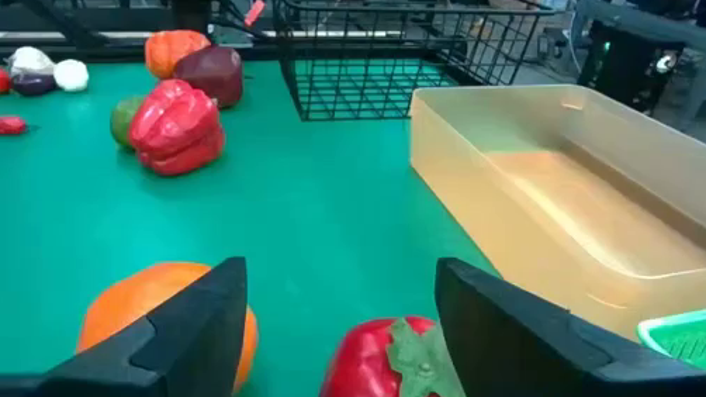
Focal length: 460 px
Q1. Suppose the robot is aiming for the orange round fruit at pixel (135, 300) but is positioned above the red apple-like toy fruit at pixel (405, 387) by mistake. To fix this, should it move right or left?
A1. left

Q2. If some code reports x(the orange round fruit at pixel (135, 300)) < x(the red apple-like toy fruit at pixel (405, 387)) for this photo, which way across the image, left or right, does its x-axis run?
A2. right

